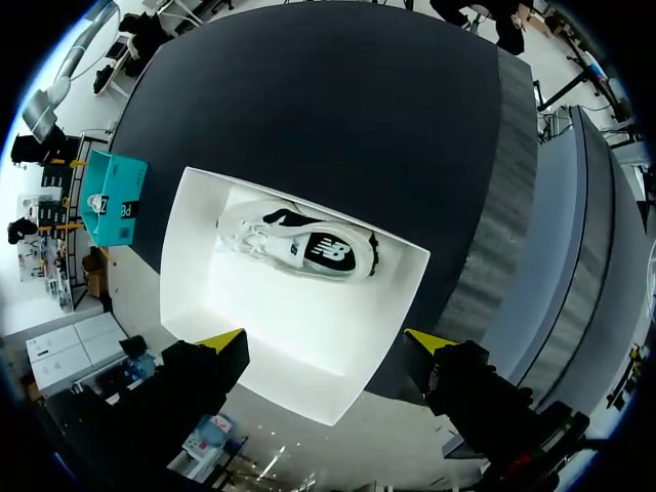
Judging from the image, how far is the black-and-white sneaker seen at x=302, y=245 from the white box seen at x=298, y=380?
[A] 42 centimetres [B] 16 centimetres [C] 26 centimetres [D] 69 centimetres
[C]
how far away is the black-and-white sneaker seen at x=302, y=245 from the camera in this shot
[A] 30 centimetres [B] 18 centimetres [C] 52 centimetres
[A]
How far apart, point to point, are the point at x=355, y=71 and the point at x=422, y=340?
[A] 205 centimetres [B] 49 centimetres [C] 101 centimetres
[B]
I want to know how far the point at x=264, y=308 is from the camera.
[A] 71 centimetres [B] 42 centimetres [C] 203 centimetres [D] 120 centimetres
[B]
Say which is more distant from the camera: the point at x=422, y=340 or the point at x=355, y=71.
[A] the point at x=422, y=340 [B] the point at x=355, y=71
[B]
Depth ordering question: the white box seen at x=298, y=380 in front of the point at x=147, y=248 relative to the camera?
[A] No [B] Yes
[B]
Of the point at x=177, y=271 and the point at x=198, y=129, which is a longer way from the camera?
[A] the point at x=198, y=129 [B] the point at x=177, y=271
[A]
